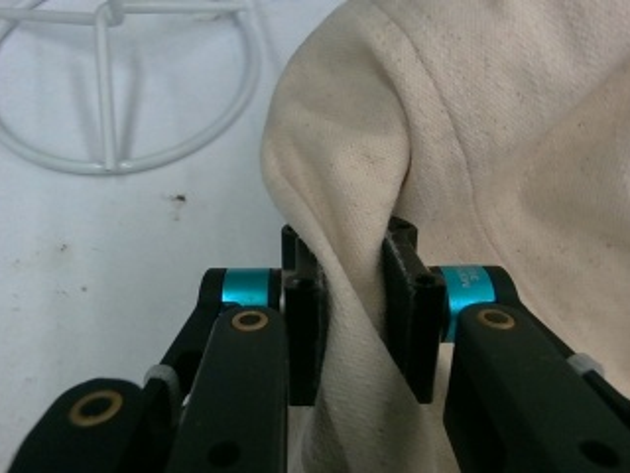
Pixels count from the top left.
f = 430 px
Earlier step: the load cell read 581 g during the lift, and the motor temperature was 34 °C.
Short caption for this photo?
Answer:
Robot gripper pinching beige fabric
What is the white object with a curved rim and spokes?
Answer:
A round wire frame
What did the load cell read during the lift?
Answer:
The load cell read 581 g during the lift.
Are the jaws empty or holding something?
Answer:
Holding something
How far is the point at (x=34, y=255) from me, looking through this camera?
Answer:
About 165 millimeters
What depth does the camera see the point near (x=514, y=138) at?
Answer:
About 114 millimeters
